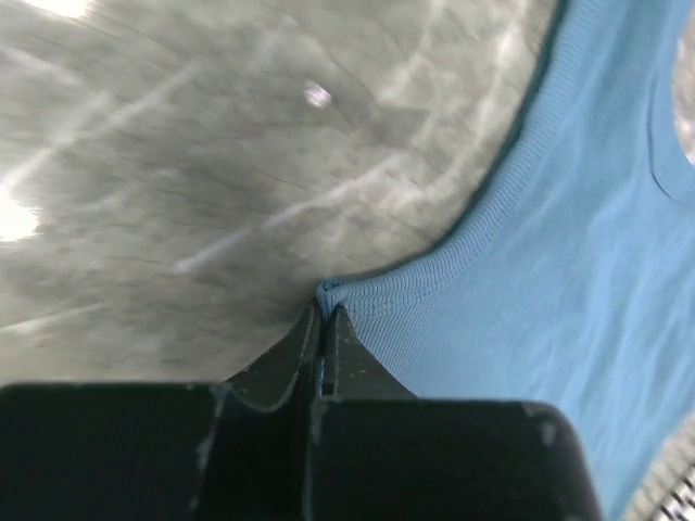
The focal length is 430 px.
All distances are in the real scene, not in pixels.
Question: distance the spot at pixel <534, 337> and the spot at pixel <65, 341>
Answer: Approximately 20.4cm

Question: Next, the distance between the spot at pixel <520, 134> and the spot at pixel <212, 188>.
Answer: Approximately 11.8cm

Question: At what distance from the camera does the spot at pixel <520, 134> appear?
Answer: Approximately 16.4cm

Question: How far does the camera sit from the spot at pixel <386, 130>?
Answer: Approximately 13.9cm

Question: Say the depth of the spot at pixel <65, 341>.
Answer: Approximately 12.0cm

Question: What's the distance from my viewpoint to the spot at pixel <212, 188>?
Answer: Approximately 12.2cm

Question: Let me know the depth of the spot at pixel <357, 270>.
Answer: Approximately 15.5cm

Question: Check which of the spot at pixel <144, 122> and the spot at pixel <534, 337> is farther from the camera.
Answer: The spot at pixel <534, 337>

